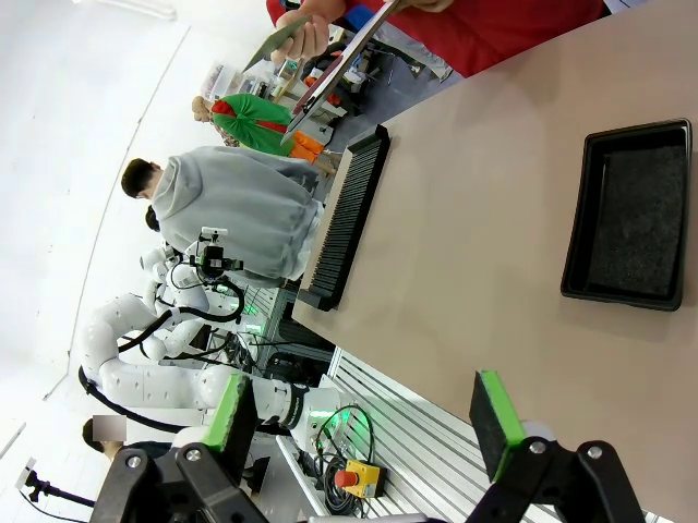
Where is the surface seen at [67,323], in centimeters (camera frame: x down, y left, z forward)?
(71.5, 382.2, 428.7)

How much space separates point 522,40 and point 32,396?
17.089ft

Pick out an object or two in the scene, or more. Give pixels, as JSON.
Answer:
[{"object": "PCB", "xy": [274, 45]}]

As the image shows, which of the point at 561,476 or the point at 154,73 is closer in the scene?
the point at 561,476

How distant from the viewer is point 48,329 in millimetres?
4138

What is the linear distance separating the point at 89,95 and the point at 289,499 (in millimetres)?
5252

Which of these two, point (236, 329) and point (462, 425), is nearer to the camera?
point (462, 425)

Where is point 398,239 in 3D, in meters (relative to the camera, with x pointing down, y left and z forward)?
(-0.061, -0.095, 0.772)

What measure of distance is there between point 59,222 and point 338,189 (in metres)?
4.717

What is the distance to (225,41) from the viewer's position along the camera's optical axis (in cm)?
473.4

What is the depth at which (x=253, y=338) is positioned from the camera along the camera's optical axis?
6.739 ft

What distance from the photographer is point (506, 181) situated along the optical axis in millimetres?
533

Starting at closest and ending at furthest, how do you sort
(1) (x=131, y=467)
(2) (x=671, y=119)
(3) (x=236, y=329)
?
1. (1) (x=131, y=467)
2. (2) (x=671, y=119)
3. (3) (x=236, y=329)

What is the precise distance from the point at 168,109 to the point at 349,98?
2.520 metres

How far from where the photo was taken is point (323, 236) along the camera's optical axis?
3.807 ft

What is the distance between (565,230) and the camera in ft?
1.361

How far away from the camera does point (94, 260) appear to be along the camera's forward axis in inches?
172.14

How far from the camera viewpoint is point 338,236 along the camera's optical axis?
3.298 feet
